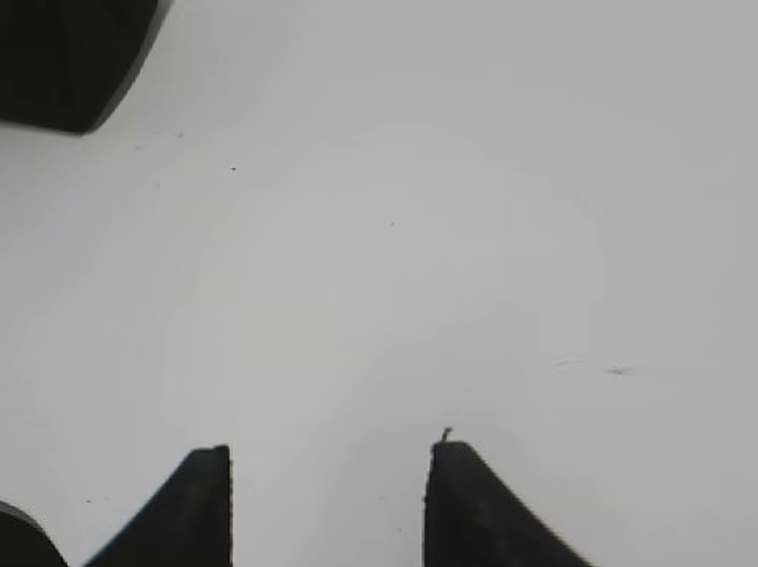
* **range to the bag located at column 7, row 63:** 41 cm.
* **claw alignment to the bag located at column 7, row 63:** 17 cm left, 4 cm up.
